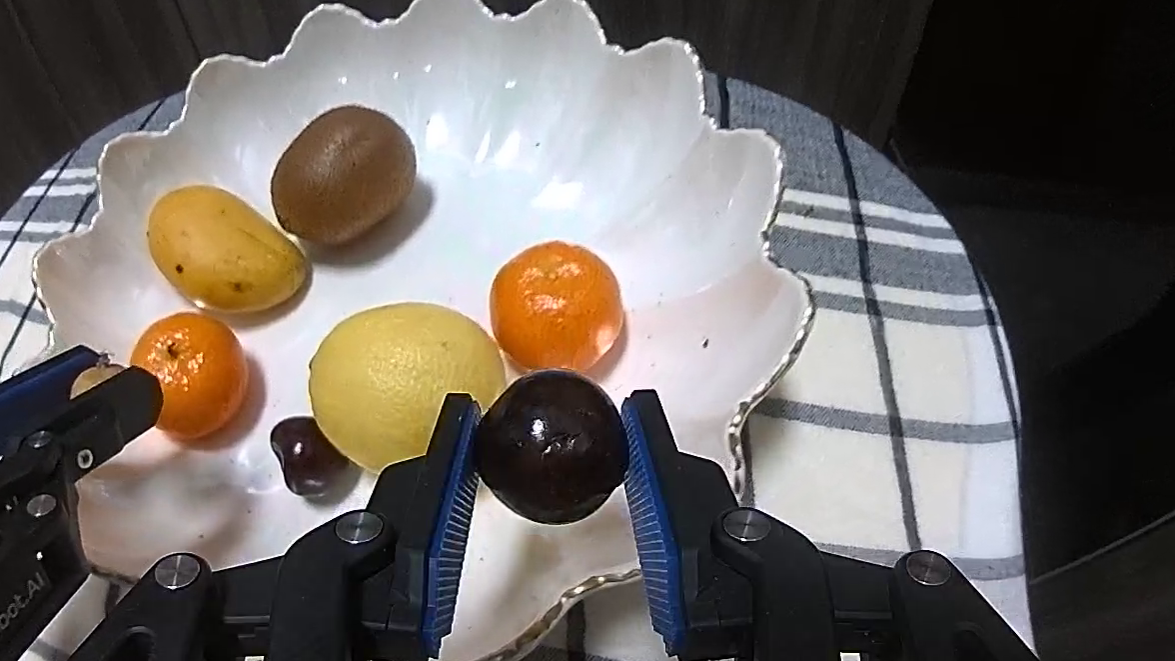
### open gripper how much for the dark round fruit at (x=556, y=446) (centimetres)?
2.8 cm, roughly.

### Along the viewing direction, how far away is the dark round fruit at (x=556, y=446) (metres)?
Around 0.106 m.

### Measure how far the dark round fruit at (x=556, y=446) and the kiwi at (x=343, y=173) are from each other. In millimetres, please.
Around 163 mm.

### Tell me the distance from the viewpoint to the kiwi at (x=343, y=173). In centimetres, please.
About 23.1 cm.

